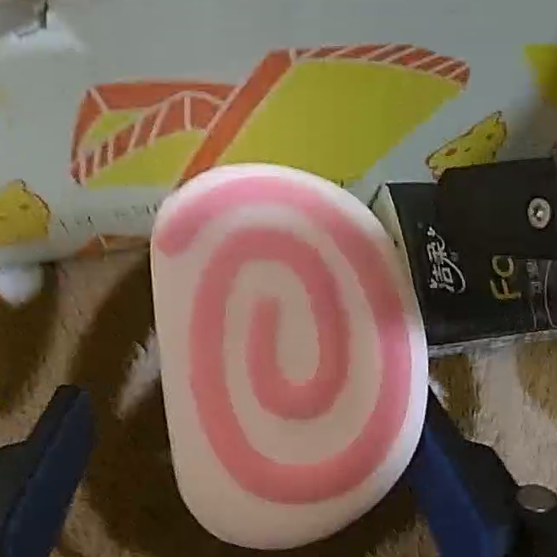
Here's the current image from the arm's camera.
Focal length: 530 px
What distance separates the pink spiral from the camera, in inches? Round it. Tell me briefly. I'd say 4 inches.
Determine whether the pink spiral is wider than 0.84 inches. Yep
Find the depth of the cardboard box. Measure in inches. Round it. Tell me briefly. The depth is 3 inches.
